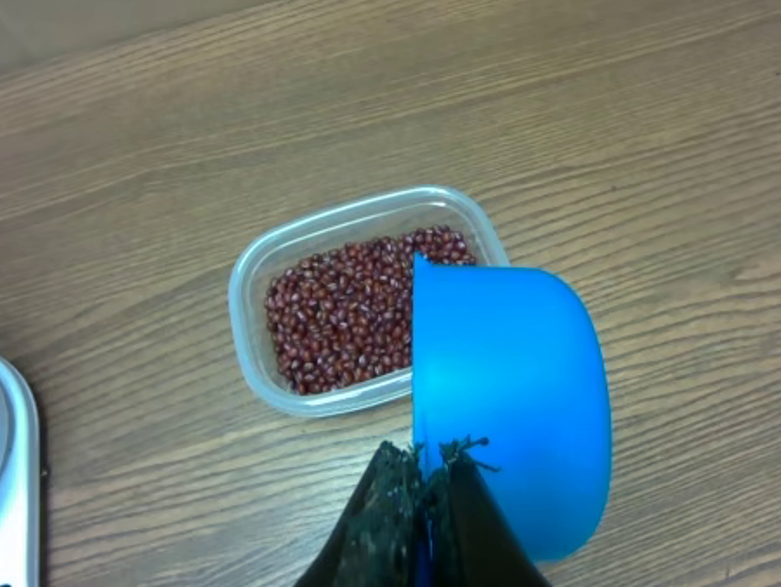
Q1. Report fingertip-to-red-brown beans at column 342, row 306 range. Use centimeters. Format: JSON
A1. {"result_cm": 25.4}

